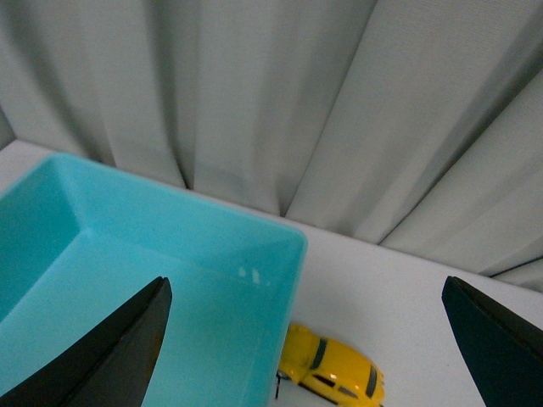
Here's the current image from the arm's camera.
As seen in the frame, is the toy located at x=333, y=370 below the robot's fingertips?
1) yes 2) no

1

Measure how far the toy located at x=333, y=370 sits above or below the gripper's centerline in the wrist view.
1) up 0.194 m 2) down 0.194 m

2

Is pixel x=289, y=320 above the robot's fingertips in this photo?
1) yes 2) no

2

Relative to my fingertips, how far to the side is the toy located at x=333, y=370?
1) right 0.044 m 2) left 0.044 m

1

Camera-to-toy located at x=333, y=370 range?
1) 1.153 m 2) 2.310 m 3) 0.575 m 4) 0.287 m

4

